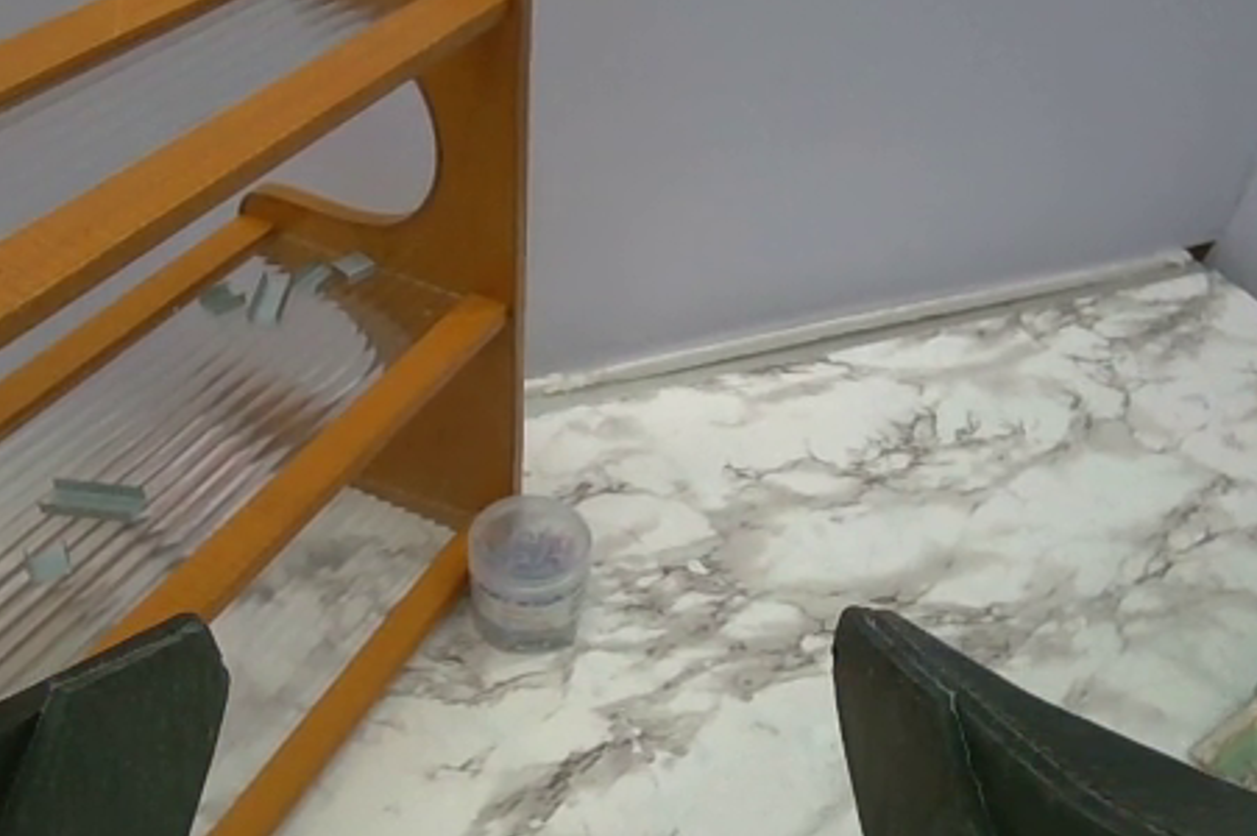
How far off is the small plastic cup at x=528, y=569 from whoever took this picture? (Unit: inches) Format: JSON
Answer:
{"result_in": 19.9}
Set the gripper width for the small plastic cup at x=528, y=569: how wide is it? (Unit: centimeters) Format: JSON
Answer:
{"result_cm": 5.6}
